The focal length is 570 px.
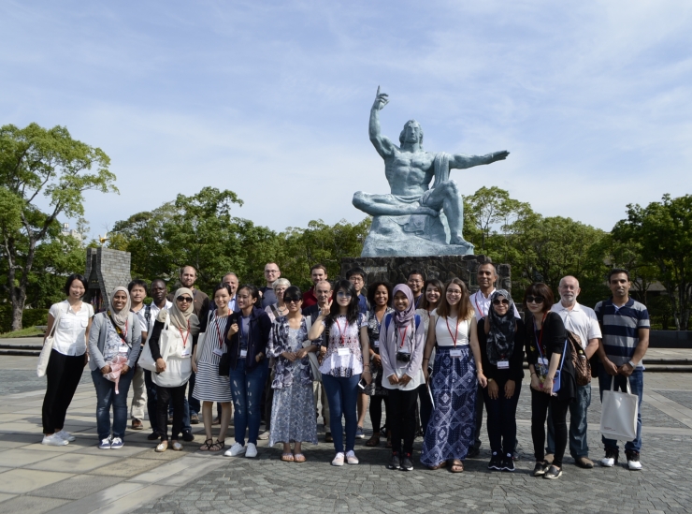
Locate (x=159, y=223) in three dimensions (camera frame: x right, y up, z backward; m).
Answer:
(-10.39, 1.87, -31.88)

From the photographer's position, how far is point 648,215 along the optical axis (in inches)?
822

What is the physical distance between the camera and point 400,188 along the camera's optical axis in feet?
38.3

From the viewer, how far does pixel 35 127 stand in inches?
981

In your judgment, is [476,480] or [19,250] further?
[19,250]

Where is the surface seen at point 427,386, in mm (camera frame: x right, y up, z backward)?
(657, -1036, -4594)

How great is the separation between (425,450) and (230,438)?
6.24 feet

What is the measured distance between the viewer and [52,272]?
29.4 metres

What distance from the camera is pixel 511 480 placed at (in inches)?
159

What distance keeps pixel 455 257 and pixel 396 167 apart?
247cm

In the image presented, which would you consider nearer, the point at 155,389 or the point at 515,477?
the point at 515,477

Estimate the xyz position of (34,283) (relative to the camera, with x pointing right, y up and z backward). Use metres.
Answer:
(-15.80, -1.33, -29.00)

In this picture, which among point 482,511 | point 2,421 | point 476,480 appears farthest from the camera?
point 2,421

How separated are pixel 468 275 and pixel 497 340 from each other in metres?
5.95

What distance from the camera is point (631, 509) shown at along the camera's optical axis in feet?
11.2

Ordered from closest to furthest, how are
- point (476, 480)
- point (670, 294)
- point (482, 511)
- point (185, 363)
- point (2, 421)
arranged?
point (482, 511)
point (476, 480)
point (185, 363)
point (2, 421)
point (670, 294)

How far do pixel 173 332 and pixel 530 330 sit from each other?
2.96m

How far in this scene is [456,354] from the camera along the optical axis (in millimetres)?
4414

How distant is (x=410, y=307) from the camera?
14.8 ft

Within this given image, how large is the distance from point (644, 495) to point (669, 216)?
19.4 meters

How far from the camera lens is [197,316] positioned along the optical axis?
17.7ft

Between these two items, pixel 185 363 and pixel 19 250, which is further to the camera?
pixel 19 250

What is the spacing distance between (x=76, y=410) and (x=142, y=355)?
8.07 feet
